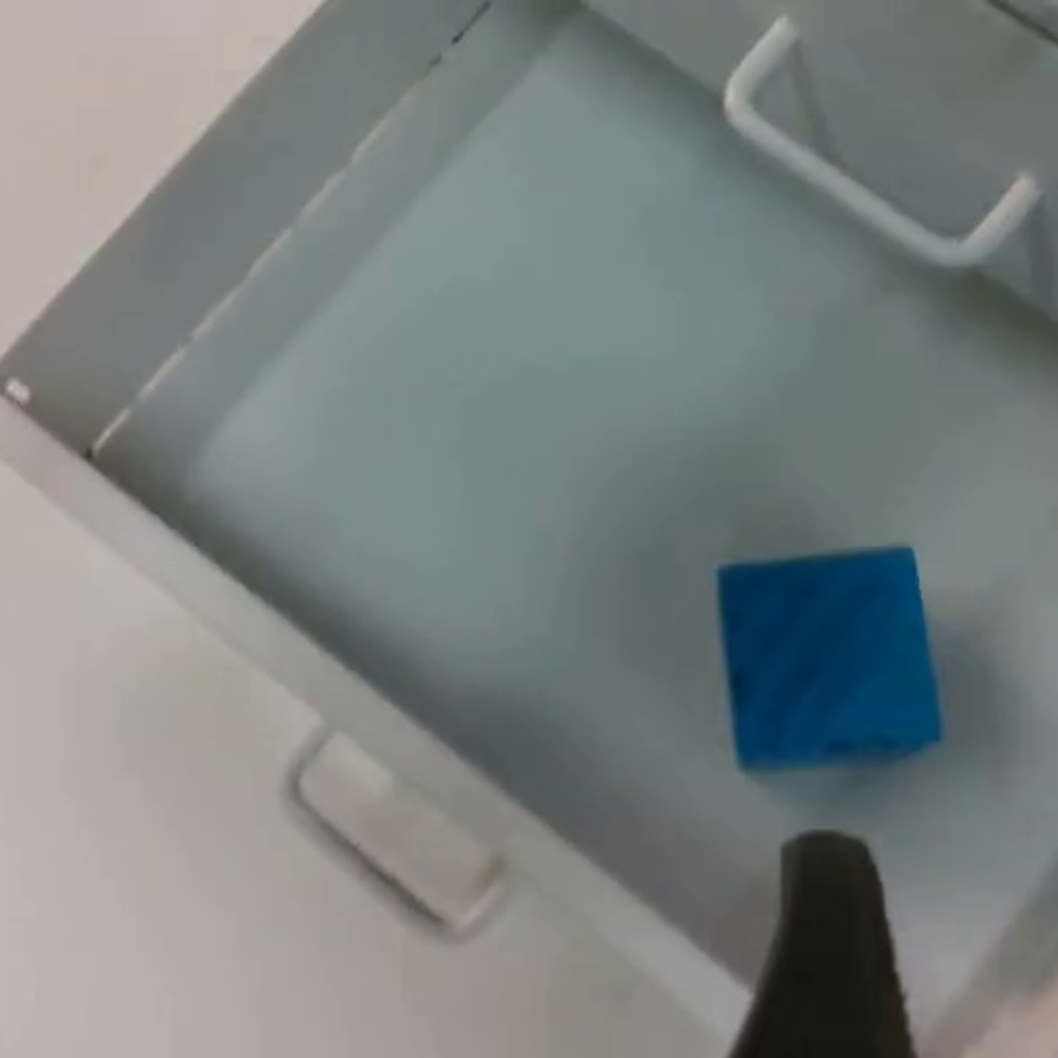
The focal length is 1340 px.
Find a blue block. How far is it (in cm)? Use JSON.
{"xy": [829, 662], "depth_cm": 31.9}
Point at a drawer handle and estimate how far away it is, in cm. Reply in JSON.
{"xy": [946, 252], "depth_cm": 28.7}
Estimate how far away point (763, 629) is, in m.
0.322
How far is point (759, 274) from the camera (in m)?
0.401
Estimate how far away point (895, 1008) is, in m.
0.087
